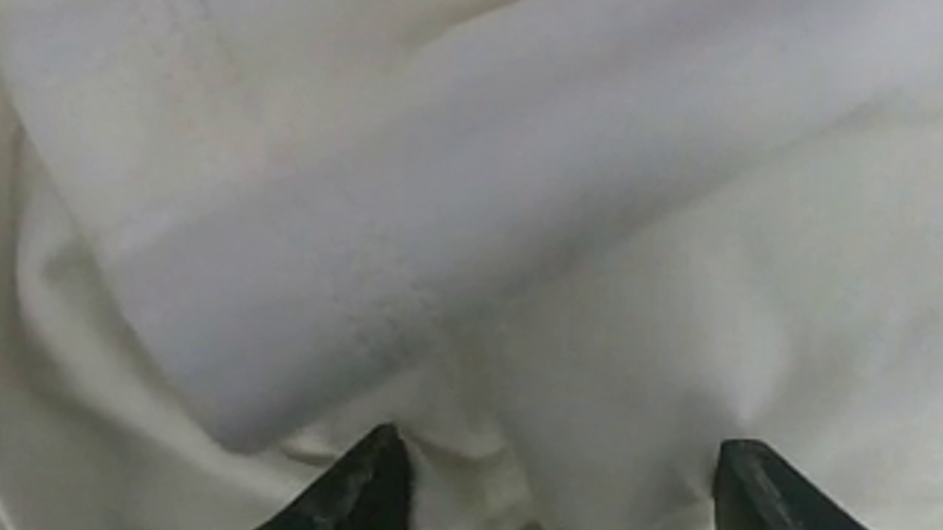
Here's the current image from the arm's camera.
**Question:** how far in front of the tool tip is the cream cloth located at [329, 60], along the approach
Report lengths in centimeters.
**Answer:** 3.2 centimeters.

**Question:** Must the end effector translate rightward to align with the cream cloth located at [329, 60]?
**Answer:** No.

